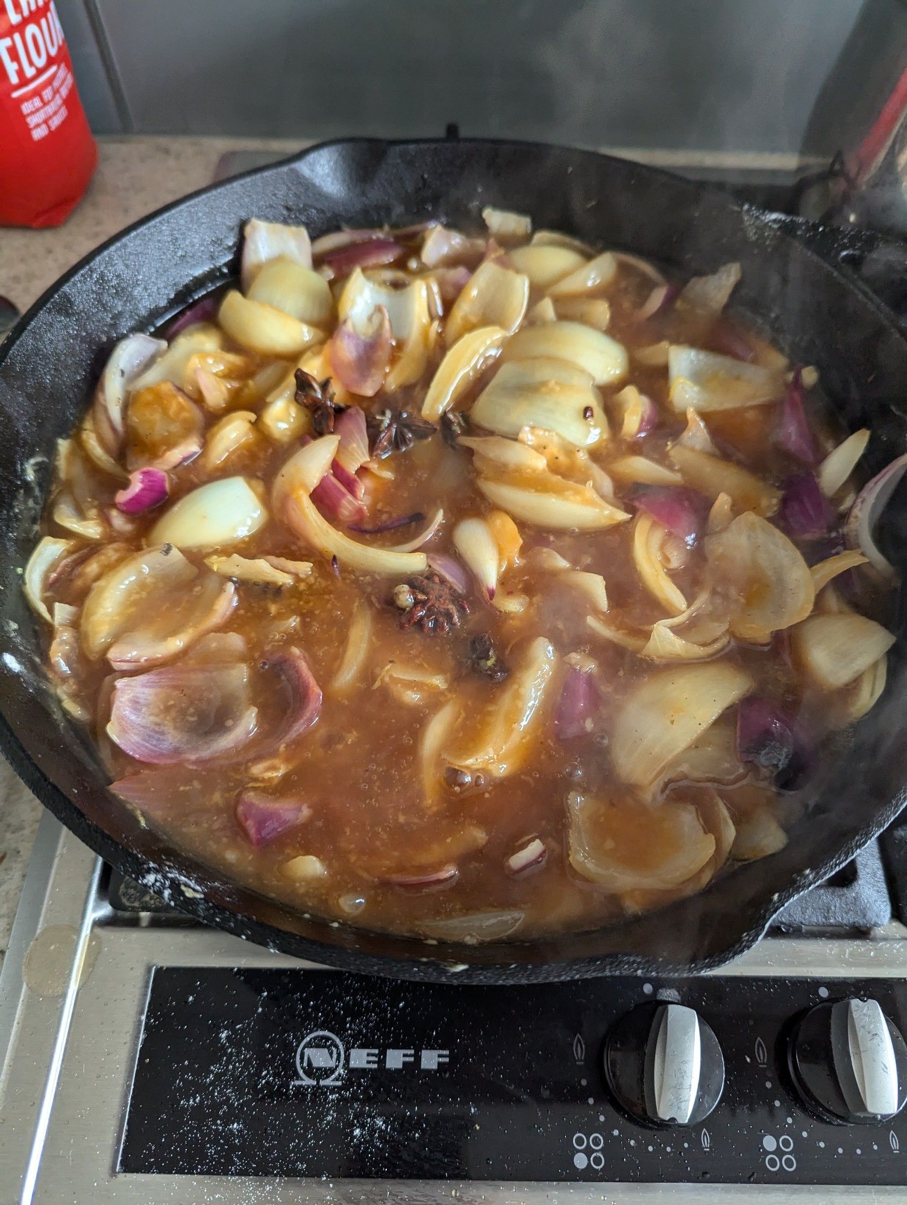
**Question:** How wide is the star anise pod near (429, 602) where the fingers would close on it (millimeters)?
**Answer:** 27

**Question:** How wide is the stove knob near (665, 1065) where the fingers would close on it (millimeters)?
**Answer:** 36

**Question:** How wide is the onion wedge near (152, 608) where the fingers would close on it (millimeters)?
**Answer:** 38

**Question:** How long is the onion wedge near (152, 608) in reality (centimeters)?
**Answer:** 5.6

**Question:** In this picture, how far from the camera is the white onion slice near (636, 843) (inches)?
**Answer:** 13.2

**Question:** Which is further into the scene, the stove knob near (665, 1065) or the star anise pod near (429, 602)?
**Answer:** star anise pod

